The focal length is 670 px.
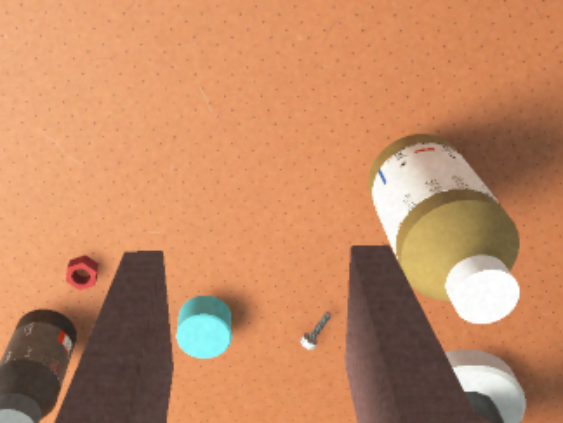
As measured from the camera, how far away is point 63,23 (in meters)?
0.37

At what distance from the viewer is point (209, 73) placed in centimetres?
39.1

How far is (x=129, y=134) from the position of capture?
15.94 inches

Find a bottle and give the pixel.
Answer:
(445, 227)

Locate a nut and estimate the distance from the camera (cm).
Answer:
(79,279), 44.5 cm

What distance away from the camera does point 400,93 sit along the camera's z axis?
1.331ft

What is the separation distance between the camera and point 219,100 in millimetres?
399

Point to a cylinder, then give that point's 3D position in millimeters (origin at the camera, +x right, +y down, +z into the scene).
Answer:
(204, 326), at (-52, 76, 446)

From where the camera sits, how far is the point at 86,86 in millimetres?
389

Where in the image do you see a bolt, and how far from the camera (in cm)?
(311, 338), 47.8 cm

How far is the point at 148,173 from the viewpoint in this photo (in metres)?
0.42
